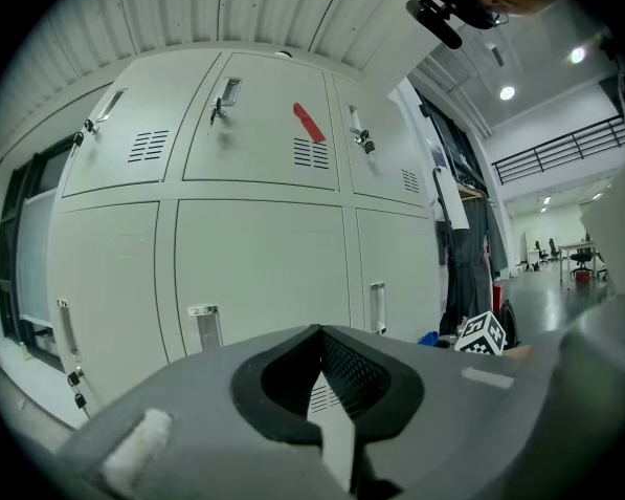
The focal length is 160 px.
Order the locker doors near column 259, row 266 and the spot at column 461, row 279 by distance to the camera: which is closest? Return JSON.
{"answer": "locker doors near column 259, row 266"}
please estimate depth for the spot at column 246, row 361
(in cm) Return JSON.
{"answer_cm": 6.4}
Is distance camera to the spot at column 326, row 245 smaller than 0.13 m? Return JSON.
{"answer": false}
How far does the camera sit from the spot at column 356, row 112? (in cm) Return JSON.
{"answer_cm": 33.0}
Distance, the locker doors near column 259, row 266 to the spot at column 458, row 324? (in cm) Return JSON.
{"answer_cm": 109.7}
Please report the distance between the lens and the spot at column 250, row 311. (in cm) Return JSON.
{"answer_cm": 20.3}
